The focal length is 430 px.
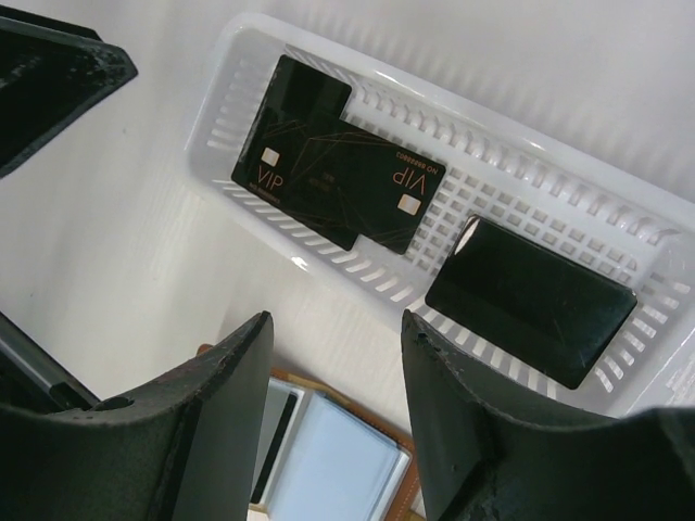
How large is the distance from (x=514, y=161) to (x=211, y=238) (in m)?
0.203

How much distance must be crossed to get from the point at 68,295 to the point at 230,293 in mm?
181

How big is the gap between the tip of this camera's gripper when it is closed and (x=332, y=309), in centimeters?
11.6

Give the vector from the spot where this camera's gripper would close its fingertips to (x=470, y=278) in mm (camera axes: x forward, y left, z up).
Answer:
(74, -68, 13)

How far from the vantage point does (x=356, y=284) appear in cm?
22.9

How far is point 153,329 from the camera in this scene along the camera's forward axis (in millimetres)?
330

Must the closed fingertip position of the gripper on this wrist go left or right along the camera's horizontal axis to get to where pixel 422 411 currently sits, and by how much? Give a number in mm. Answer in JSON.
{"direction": "right", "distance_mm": 23}

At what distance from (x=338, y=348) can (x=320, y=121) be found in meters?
0.139

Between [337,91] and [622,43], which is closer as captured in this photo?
[622,43]

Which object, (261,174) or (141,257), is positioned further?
(141,257)

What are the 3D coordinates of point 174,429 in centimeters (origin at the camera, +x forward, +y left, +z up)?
(6.0, 2.5, -2.4)

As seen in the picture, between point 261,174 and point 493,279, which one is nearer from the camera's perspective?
point 493,279

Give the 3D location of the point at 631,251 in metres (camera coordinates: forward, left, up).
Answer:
(0.198, -0.133, 0.006)

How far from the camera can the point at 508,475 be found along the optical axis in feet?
0.183

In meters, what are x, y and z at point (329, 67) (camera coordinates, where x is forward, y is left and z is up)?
(0.239, 0.010, 0.111)

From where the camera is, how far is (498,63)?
0.217m

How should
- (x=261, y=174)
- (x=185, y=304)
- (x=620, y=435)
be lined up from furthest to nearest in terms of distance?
(x=185, y=304)
(x=261, y=174)
(x=620, y=435)

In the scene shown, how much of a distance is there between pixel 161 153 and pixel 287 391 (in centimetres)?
19.8

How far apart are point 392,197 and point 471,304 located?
73 millimetres

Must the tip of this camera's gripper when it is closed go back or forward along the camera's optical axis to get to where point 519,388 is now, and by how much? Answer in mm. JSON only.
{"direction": "back", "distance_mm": 64}

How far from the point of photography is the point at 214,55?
0.783 ft

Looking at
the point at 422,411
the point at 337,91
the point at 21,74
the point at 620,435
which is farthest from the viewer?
the point at 337,91

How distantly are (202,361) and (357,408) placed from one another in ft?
0.585

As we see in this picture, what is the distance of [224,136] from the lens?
0.277 metres

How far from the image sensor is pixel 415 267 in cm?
24.0

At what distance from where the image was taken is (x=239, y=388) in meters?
0.098

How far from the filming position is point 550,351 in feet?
0.684
